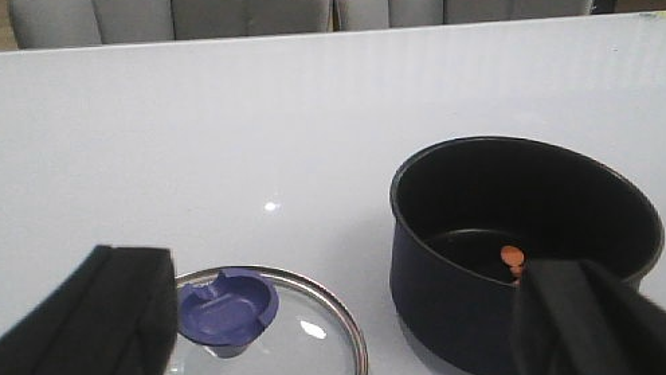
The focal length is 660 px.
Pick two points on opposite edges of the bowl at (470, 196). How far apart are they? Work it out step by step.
Real size: about 17.8 cm
Edges: (403, 320), (596, 161)
Size in the image = sqrt((596 - 403)^2 + (320 - 161)^2) = 250 px
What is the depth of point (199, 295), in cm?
39.6
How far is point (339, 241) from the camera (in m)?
0.530
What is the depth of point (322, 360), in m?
0.428
